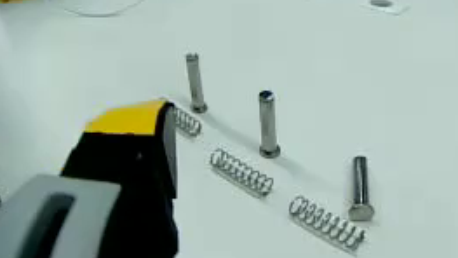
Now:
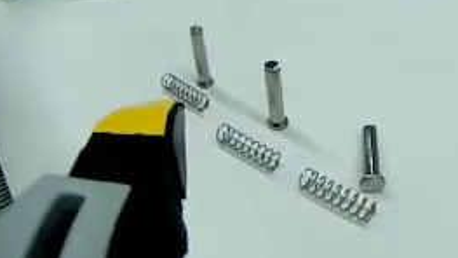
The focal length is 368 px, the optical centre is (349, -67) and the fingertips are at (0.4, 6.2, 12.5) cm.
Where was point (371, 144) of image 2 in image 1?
[361, 174]
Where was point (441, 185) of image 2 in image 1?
[429, 214]
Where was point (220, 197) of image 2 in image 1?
[213, 220]
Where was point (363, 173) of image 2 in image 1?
[352, 202]
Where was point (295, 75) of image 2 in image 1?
[288, 105]
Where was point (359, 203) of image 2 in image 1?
[348, 231]
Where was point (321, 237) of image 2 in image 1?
out of view
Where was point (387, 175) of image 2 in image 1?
[376, 204]
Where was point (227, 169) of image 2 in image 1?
[220, 193]
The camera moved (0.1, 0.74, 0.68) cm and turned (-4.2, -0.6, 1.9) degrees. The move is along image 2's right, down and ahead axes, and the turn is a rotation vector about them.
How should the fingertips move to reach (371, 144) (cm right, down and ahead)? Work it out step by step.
Match in image 1: (361, 174)
Lens distortion: too large to triangulate
Depth ≈ 22.3 cm
Right of the camera ≈ 1.5 cm
Down from the camera ≈ 14.5 cm
Offset = (right, down, depth) - fingertips = (1.5, 14.5, 22.3) - (0.4, 6.2, 12.5) = (1.1, 8.3, 9.8) cm
Between the fingers? no
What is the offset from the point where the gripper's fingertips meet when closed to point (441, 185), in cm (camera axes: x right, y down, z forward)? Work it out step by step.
Match in image 1: (429, 214)
Lens distortion: too large to triangulate
Depth ≈ 19.6 cm
Right of the camera ≈ 6.1 cm
Down from the camera ≈ 16.7 cm
Offset = (right, down, depth) - fingertips = (6.1, 16.7, 19.6) - (0.4, 6.2, 12.5) = (5.7, 10.5, 7.1) cm
Between the fingers? no
